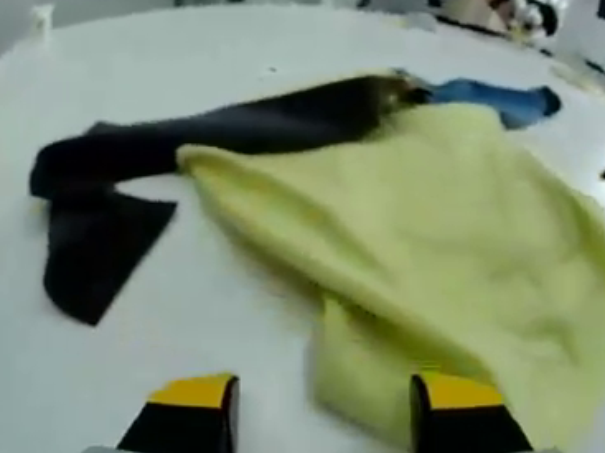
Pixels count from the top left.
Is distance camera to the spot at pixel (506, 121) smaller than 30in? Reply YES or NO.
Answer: YES
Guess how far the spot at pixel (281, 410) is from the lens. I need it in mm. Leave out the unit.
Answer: 130
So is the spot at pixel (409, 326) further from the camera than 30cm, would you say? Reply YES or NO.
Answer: NO
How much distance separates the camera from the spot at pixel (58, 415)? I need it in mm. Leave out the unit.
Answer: 109
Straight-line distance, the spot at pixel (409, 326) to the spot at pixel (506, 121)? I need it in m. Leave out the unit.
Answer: 0.378
